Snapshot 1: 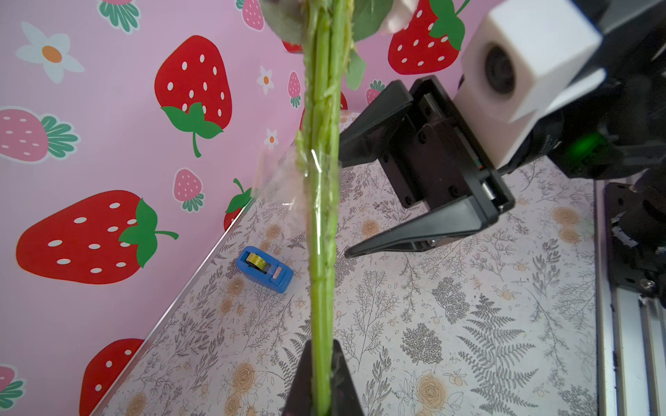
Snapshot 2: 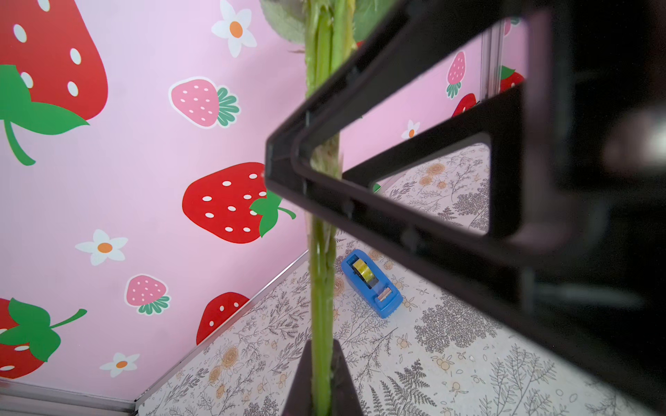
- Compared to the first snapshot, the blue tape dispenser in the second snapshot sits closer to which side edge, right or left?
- right
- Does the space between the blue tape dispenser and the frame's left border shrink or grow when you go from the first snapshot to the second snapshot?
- grow
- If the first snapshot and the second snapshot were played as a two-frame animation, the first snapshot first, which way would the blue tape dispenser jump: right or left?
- right
